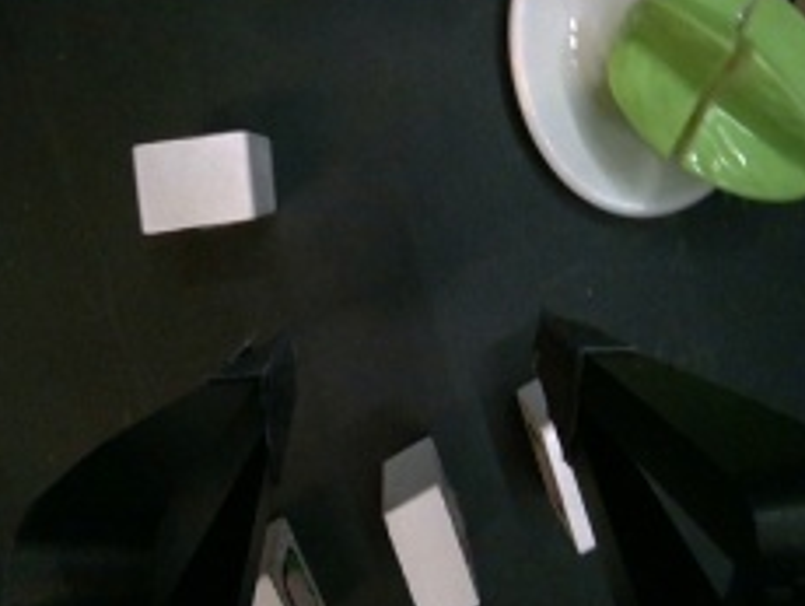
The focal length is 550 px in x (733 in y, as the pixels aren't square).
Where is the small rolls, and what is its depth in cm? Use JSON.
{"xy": [428, 530], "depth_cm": 18.3}
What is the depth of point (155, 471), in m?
0.08
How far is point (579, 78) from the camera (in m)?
0.20
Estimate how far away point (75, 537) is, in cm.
7.1
